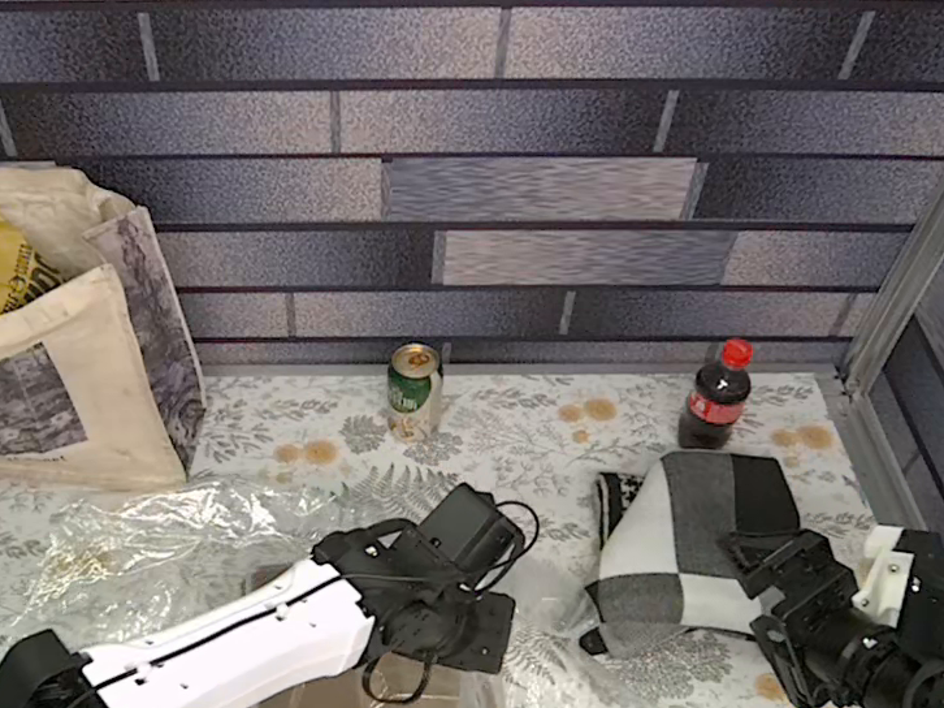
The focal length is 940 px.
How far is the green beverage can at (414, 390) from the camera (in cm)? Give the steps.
True size ~ 12.0 cm
Edges: (414, 340), (414, 440)
Apparent size = 440 - 340 = 100 px
Distance from the camera = focal length * true size / apparent size = 940 * 12.0 / 100 = 112.8 cm
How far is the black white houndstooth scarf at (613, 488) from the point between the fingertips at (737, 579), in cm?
28.7
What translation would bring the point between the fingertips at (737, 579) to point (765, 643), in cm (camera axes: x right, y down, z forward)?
2.1, 5.2, -0.3
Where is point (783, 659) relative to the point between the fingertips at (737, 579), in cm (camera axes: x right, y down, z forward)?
0.4, 4.9, -7.6
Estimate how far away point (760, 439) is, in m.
1.174
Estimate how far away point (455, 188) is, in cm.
107.5
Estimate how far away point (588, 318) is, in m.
1.223
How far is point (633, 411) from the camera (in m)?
1.195
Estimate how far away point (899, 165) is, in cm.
105.2
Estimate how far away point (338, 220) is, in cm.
110.8
